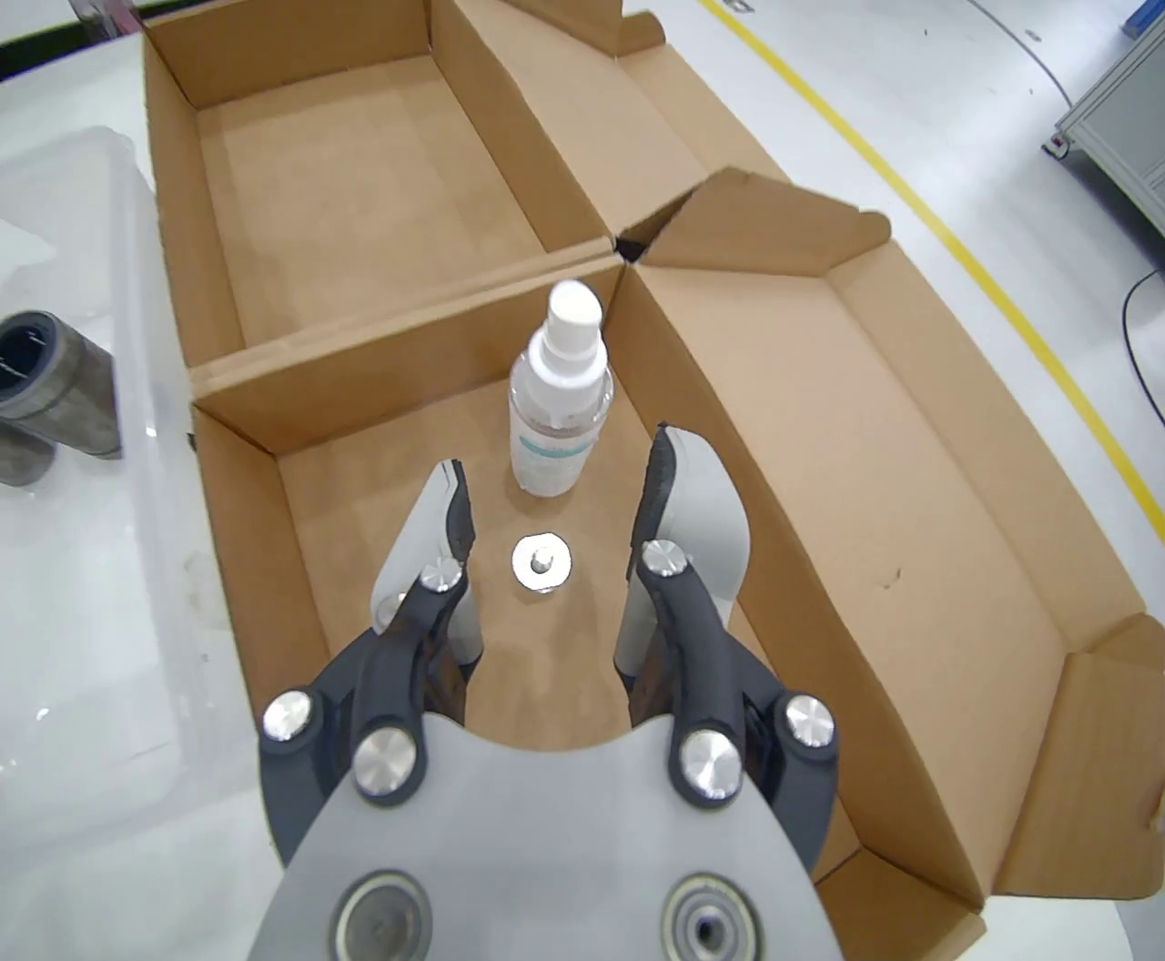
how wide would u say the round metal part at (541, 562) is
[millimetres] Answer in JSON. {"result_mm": 31}
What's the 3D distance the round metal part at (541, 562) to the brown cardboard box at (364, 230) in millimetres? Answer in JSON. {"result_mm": 258}
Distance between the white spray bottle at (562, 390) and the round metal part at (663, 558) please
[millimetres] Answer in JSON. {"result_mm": 73}
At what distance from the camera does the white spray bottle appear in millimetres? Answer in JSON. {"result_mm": 144}
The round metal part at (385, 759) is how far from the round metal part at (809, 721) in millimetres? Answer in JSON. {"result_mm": 64}
